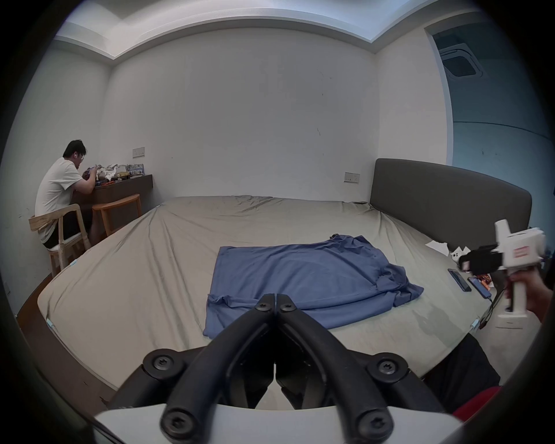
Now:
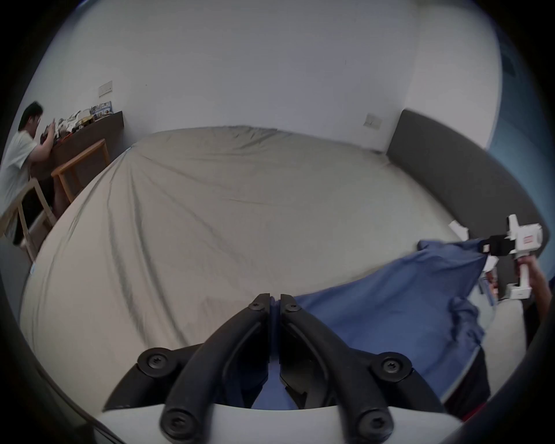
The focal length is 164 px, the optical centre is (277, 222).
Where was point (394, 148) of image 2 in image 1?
[374, 196]
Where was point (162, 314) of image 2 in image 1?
[182, 285]
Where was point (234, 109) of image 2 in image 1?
[239, 182]
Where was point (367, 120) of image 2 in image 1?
[346, 177]
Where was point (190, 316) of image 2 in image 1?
[197, 286]
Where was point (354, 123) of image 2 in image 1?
[335, 182]
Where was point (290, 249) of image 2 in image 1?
[260, 263]
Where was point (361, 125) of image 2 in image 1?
[342, 182]
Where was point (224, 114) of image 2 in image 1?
[231, 186]
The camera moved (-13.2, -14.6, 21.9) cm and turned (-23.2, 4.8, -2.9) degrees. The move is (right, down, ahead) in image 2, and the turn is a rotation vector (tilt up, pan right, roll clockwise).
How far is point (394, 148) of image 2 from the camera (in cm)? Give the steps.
In image 1: (374, 196)
Lens distortion: too large to triangulate
Depth ≈ 111.0 cm
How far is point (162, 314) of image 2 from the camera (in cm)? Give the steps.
In image 1: (182, 285)
Lens distortion: too large to triangulate
Depth ≈ 18.9 cm
